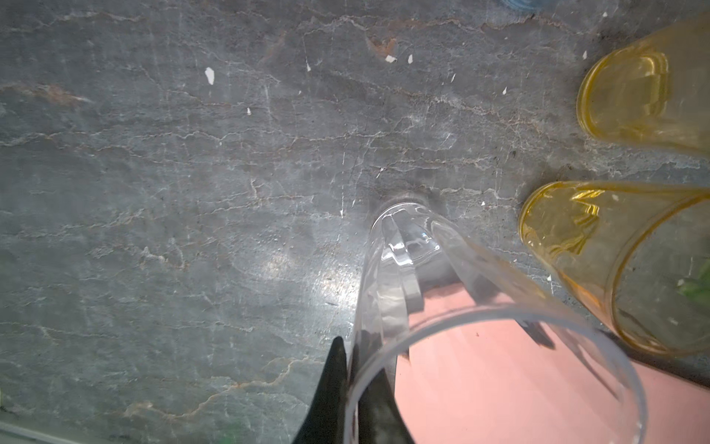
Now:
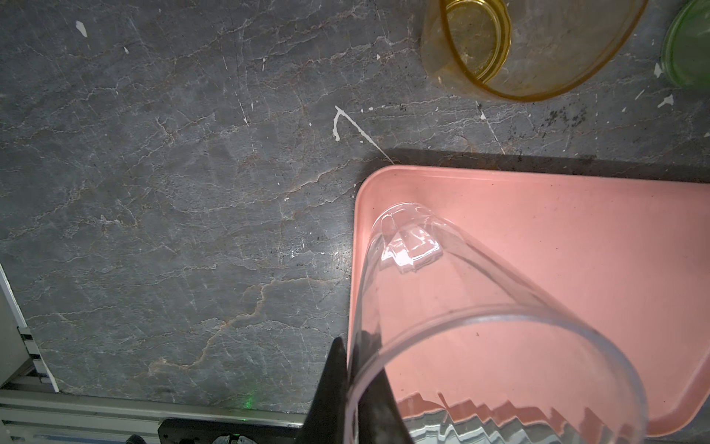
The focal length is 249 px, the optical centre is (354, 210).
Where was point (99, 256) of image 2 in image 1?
[123, 284]
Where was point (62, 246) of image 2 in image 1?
[83, 262]
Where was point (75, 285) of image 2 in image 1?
[79, 304]
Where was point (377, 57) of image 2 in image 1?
[482, 203]
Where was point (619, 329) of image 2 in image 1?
out of view
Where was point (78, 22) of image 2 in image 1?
[209, 69]
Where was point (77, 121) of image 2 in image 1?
[162, 153]
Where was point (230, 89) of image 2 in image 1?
[338, 182]
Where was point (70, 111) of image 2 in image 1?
[159, 142]
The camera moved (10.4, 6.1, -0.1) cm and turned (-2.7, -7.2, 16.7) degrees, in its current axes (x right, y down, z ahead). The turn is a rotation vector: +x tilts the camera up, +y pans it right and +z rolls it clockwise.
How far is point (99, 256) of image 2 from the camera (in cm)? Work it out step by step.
Same point in image 1: (123, 284)
Lens distortion: small
Without the rotation = (123, 284) rotated by (2.7, 7.2, -16.7) degrees = (203, 317)
Shift in x = 203 − 99 = 104 px
Pixels from centre = 203 − 354 = -151 px
Depth = (focal length × move right − pixels from centre × move ahead) ÷ shift = (249 × 10.4 − (-151) × (-0.1)) ÷ 104 = (2589.6 − 15.1) ÷ 104 = 2574.5 ÷ 104 = 24.8 cm
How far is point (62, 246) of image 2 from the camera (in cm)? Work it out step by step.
Same point in image 1: (83, 262)
Lens distortion: small
Without the rotation = (83, 262) rotated by (2.7, 7.2, -16.7) degrees = (167, 307)
Shift in x = 167 − 62 = 105 px
Pixels from centre = 167 − 354 = -187 px
Depth = (focal length × move right − pixels from centre × move ahead) ÷ shift = (249 × 10.4 − (-187) × (-0.1)) ÷ 105 = (2589.6 − 18.7) ÷ 105 = 2570.9 ÷ 105 = 24.5 cm
